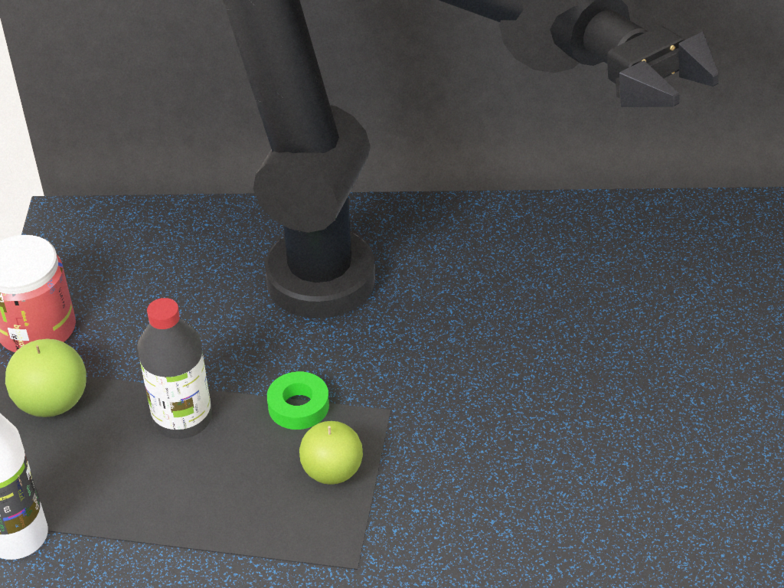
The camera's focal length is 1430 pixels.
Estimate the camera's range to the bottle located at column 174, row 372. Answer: about 1.41 metres
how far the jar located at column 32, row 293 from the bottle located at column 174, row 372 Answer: about 0.21 metres
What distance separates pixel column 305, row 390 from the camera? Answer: about 1.51 metres
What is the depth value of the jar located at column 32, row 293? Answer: about 1.51 metres
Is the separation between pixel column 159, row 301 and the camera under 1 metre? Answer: no
